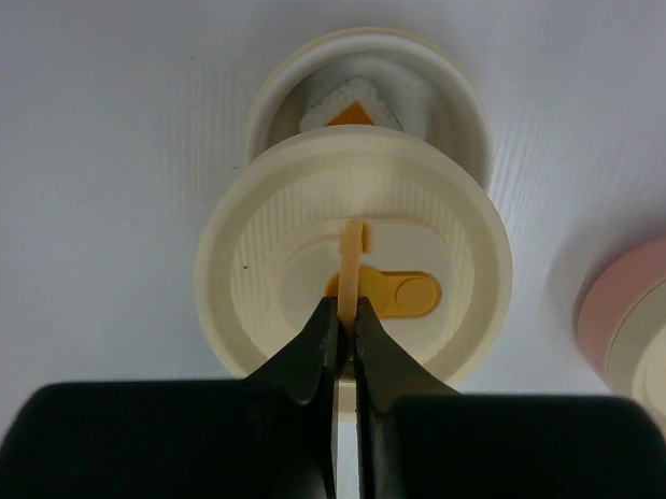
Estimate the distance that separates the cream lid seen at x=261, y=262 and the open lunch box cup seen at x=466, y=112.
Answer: Just about 11.0 centimetres.
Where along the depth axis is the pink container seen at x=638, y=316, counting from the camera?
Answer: 22.0 centimetres or so.
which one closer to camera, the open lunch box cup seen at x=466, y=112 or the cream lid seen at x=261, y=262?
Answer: It looks like the cream lid is nearer.
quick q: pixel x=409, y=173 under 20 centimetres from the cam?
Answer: Yes.
